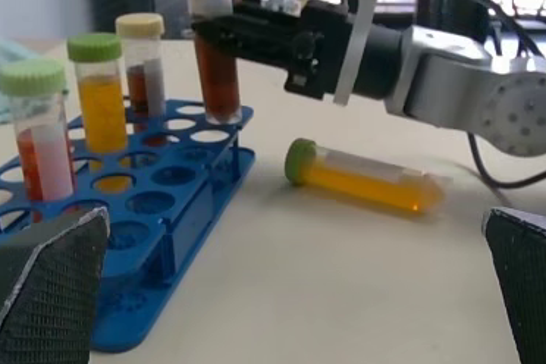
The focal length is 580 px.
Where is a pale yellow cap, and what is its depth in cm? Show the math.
Pixel: (143, 25)
Edge pixels: (116, 26), (163, 26)
Span in the image = 163 - 116 = 47 px
Real span ~ 3.4 cm
Distance = focal length * real span / span in the image = 580 * 3.4 / 47 = 42.0 cm
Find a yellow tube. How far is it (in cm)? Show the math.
Pixel: (394, 187)
Edge pixels: (286, 158), (441, 197)
Span in the image = sqrt((441 - 286)**2 + (197 - 158)**2) = 160 px
Real span ~ 11.1 cm
Distance = focal length * real span / span in the image = 580 * 11.1 / 160 = 40.2 cm
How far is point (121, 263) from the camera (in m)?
0.270
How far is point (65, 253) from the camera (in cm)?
8.3
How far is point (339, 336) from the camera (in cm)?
28.6
